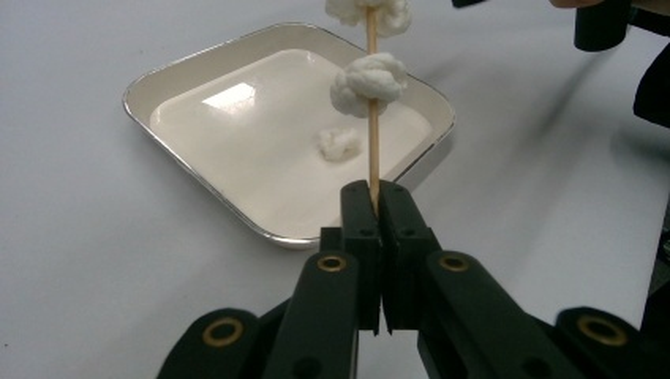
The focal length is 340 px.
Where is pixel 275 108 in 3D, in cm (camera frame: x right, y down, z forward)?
(-3.8, -5.2, 21.6)

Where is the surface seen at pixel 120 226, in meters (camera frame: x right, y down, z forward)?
(-0.097, 0.017, 0.154)

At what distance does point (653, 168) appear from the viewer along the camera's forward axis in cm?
22.4

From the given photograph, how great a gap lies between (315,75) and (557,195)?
0.173 meters

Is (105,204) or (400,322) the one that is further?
(105,204)

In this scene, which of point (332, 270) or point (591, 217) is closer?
point (332, 270)

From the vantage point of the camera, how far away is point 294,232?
161mm

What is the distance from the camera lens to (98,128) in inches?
7.52

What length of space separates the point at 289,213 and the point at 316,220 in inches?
0.53

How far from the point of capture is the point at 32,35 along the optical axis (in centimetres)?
24.0

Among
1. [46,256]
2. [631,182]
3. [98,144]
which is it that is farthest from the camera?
[631,182]

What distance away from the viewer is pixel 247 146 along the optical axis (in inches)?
7.60

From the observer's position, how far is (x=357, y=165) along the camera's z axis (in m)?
0.193

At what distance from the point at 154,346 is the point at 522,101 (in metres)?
0.276

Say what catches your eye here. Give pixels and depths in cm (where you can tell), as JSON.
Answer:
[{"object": "wooden skewer", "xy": [372, 119]}, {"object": "white tray", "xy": [244, 163], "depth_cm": 18.5}]

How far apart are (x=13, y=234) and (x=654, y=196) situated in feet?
1.108

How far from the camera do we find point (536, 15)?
370 mm

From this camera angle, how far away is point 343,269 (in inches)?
2.73
